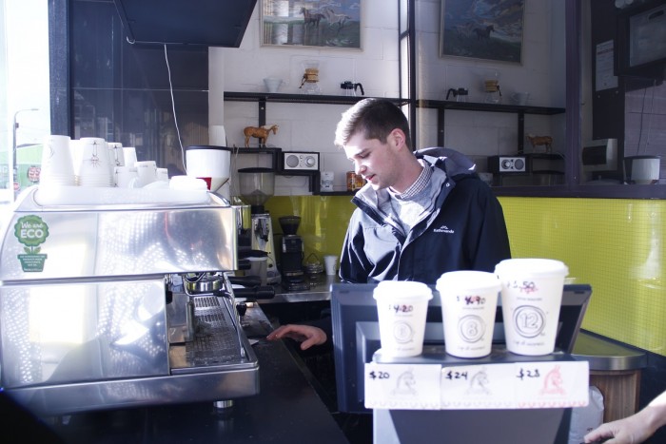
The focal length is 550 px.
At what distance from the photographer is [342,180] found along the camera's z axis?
13.8 ft

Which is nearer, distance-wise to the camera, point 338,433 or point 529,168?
point 338,433

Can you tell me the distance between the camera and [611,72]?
8.80ft

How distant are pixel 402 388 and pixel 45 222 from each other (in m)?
0.84

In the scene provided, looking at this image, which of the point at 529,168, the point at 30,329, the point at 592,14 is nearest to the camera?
the point at 30,329

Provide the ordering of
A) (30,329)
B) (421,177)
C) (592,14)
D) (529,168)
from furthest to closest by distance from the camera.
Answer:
(529,168) → (592,14) → (421,177) → (30,329)

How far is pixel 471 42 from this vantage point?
13.6ft

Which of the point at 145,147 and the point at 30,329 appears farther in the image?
the point at 145,147

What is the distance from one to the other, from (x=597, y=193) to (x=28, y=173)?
2.33 m

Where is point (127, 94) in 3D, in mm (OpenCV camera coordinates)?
(-1136, -703, 3031)

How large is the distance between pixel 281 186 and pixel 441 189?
238cm

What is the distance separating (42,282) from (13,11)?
66.5 inches

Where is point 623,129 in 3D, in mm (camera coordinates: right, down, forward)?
(1346, -428, 2547)

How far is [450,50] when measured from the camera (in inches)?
164

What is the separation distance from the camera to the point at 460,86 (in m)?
4.18

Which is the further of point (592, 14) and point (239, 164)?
point (239, 164)

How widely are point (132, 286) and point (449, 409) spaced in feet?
2.46

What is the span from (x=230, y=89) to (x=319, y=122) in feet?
2.26

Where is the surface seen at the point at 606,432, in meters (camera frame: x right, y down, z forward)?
(0.68, 0.53, 1.38)

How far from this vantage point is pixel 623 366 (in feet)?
6.61

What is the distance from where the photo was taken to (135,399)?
1223 millimetres

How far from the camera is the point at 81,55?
294cm

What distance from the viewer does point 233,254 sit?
1.22 metres
